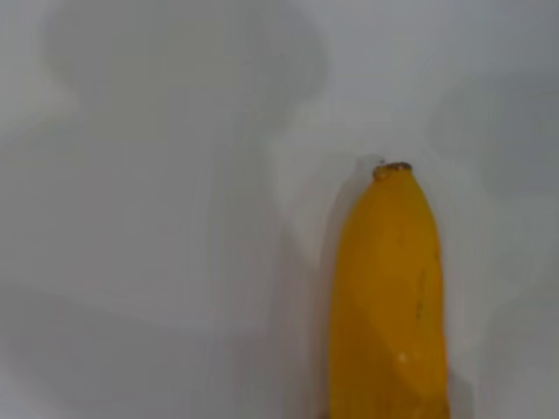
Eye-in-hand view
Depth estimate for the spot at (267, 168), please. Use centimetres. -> 20.3 cm
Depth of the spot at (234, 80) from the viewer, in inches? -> 8.0 in
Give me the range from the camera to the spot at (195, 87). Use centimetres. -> 19.9 cm
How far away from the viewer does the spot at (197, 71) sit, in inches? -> 7.9 in
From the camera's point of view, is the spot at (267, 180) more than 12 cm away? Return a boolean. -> true
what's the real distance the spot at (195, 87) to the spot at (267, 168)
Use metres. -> 0.040 m
